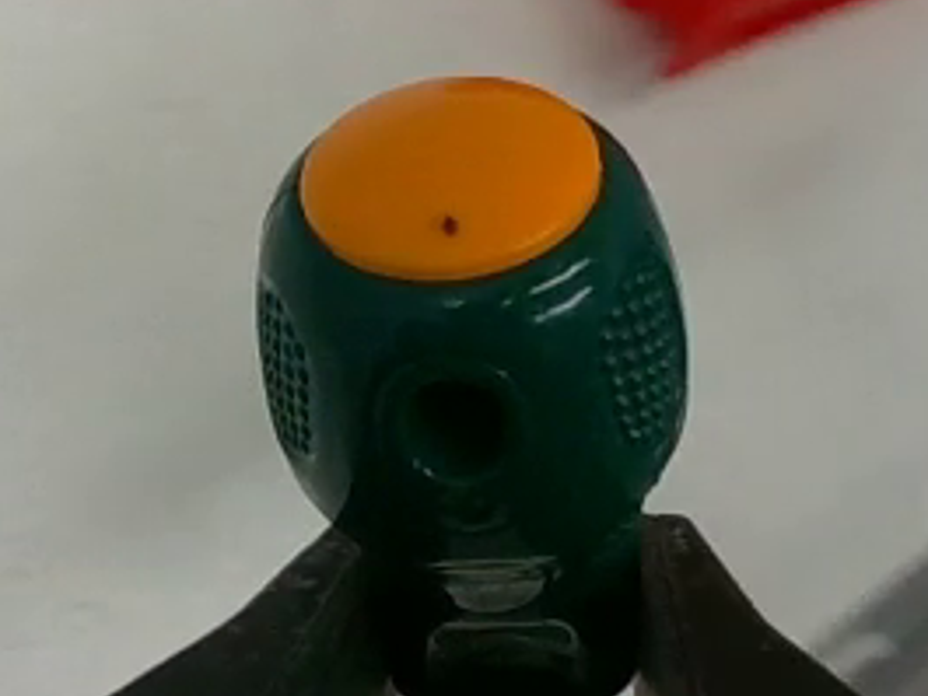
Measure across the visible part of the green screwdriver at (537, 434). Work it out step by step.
Physical span ≈ 2.9 cm
Edge pixels: (293, 469), (685, 413)
Span in pixels = sqrt((685 - 293)^2 + (469 - 413)^2) = 396 px
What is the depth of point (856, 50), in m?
0.547
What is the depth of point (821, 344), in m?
0.530
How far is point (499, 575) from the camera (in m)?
0.102
